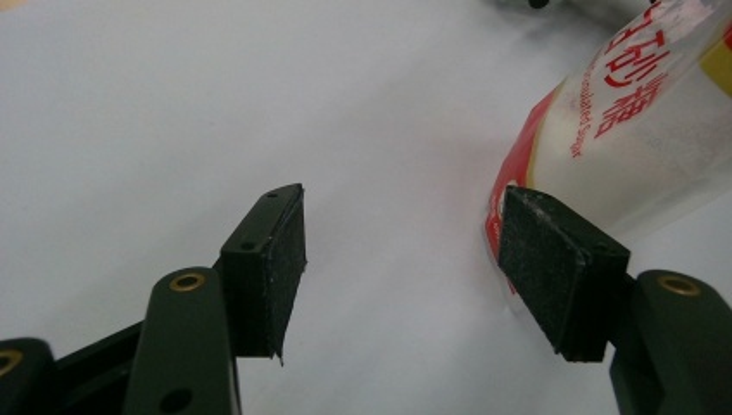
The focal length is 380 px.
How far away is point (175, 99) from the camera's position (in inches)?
8.94

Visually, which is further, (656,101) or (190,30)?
(190,30)

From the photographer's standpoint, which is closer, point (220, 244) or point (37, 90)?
point (220, 244)

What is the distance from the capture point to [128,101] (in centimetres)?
22.1

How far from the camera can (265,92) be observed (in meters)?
0.241

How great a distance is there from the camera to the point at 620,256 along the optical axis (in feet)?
0.233

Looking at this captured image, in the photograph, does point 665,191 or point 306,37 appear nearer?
point 665,191

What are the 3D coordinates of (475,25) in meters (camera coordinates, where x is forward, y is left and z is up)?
(0.311, -0.091, 0.152)

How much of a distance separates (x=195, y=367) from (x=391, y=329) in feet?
0.462

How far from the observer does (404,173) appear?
228 mm

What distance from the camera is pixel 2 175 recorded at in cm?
18.9

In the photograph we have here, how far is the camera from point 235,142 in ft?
0.719

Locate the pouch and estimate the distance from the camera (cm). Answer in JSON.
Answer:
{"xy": [622, 130], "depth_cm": 12.5}

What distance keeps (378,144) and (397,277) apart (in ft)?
0.284

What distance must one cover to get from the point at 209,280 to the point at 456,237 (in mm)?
164

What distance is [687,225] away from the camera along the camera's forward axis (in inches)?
9.69

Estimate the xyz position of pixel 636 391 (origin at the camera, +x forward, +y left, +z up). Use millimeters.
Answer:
(65, -47, -32)

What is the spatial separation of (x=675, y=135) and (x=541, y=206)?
5.4cm
